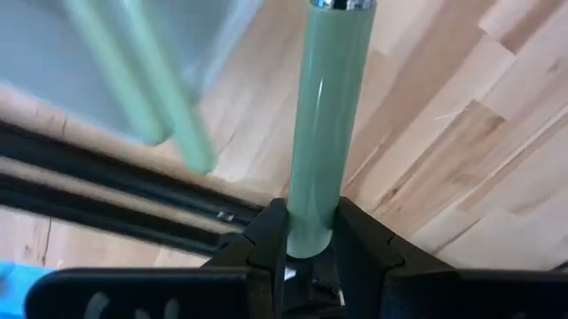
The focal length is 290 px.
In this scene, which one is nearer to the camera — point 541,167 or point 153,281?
point 153,281

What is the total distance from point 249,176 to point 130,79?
0.148 metres

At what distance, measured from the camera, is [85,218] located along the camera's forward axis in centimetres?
25.6

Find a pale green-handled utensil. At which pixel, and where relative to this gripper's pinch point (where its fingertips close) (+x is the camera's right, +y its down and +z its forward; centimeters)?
(324, 124), offset (0.0, -2.9, -3.5)

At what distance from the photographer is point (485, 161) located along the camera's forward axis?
0.277 meters

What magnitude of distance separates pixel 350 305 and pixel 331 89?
0.214ft

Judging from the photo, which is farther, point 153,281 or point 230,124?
point 230,124

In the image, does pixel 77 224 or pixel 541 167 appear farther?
pixel 541 167

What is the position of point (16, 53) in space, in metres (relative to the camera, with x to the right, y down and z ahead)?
(-0.178, -0.072, 0.189)

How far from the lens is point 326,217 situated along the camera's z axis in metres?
0.093

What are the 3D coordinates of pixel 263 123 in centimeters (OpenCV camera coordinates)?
(-1.8, -3.1, 23.4)

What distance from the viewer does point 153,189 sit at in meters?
0.248

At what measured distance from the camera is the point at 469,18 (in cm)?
19.9

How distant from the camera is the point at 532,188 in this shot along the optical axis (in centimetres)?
30.3

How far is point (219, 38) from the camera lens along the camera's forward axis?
19.4 cm

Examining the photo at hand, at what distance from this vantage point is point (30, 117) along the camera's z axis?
0.218 meters

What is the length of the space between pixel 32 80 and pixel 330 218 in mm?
233

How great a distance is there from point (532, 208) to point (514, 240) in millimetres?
55
